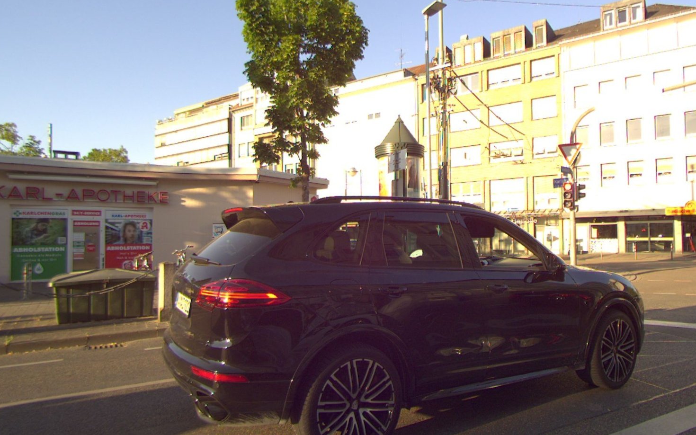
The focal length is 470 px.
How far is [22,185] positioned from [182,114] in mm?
54193

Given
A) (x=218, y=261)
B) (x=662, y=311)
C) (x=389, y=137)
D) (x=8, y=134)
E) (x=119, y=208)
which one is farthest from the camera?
(x=8, y=134)

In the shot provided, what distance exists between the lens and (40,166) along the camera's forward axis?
16.0m

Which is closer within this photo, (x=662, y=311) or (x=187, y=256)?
(x=187, y=256)

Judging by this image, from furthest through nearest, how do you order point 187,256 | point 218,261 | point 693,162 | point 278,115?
point 693,162
point 278,115
point 187,256
point 218,261

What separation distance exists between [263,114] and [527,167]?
32.7m

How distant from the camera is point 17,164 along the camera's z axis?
15638mm

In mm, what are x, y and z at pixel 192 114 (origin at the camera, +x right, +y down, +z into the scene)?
(-21347, -13711, 65776)

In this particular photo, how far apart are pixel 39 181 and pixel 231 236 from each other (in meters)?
16.4

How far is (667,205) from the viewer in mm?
30849

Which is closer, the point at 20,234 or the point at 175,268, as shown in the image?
the point at 175,268

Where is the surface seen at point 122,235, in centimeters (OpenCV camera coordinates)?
(-821, 63, 1748)

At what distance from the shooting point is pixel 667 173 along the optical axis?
3247cm

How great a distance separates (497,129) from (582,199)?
30.0 ft

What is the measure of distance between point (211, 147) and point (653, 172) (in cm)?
5048

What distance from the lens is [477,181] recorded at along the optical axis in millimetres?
41168

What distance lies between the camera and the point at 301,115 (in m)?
10.8

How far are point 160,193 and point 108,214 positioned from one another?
1.89 m

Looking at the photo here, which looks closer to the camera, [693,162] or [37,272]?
[37,272]

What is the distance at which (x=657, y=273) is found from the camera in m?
15.7

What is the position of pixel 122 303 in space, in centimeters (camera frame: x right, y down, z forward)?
(-415, 152, 882)

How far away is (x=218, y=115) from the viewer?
62.4 meters

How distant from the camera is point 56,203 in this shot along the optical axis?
652 inches
